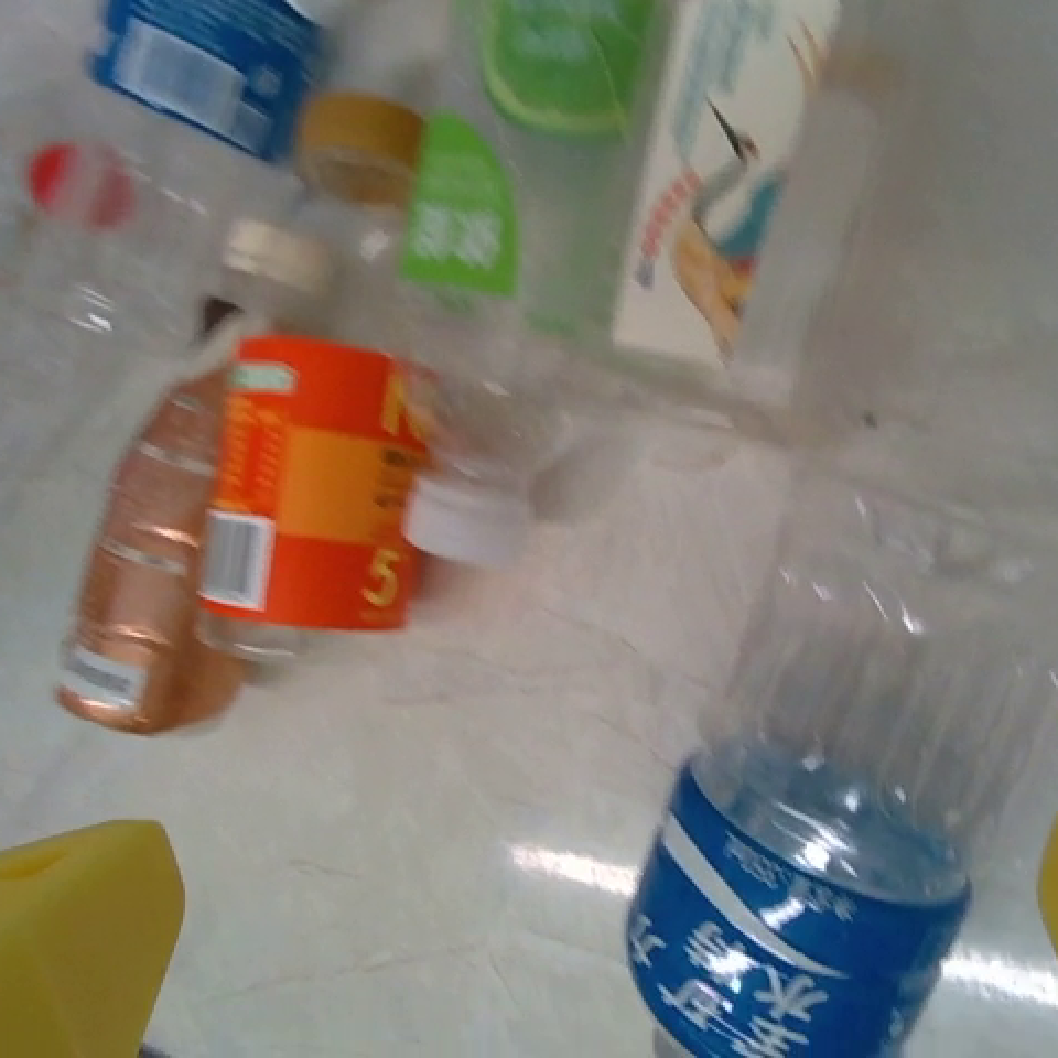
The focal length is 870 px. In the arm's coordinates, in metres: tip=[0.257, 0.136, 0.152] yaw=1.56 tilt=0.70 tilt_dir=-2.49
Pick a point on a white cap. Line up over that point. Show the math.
White cap: at (466, 523)
Where the gripper would land: (855, 708)
Offset right in the image: about -0.087 m
Offset up in the image: about 0.047 m
Image right, in the arm's axes = (cos(yaw), sin(yaw)) = (cos(1.56), sin(1.56)) = (0.011, 1.000)
Image up, in the arm's axes = (-sin(yaw), cos(yaw)) = (-1.000, 0.011)
Move = offset right * image right + offset up * image up = -0.087 * (0.011, 1.000) + 0.047 * (-1.000, 0.011) = (-0.048, -0.086) m
New position = tip + move = (0.257, 0.136) + (-0.048, -0.086) = (0.209, 0.050) m
Length of the move = sqrt((-0.048)^2 + (-0.086)^2) = 0.098 m
Lined up before the move (within 0.02 m)? 0.098 >= 0.02, so no
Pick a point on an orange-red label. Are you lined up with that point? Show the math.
Orange-red label: at (325, 450)
Where the gripper would land: (855, 708)
Offset right in the image: about -0.122 m
Offset up in the image: about 0.067 m
Image right, in the arm's axes = (cos(yaw), sin(yaw)) = (cos(1.56), sin(1.56)) = (0.011, 1.000)
Image up, in the arm's axes = (-sin(yaw), cos(yaw)) = (-1.000, 0.011)
Move = offset right * image right + offset up * image up = -0.122 * (0.011, 1.000) + 0.067 * (-1.000, 0.011) = (-0.068, -0.121) m
New position = tip + move = (0.257, 0.136) + (-0.068, -0.121) = (0.189, 0.015) m
Length of the move = sqrt((-0.068)^2 + (-0.121)^2) = 0.139 m
Lined up (within 0.02 m)? 0.139 >= 0.02, so no
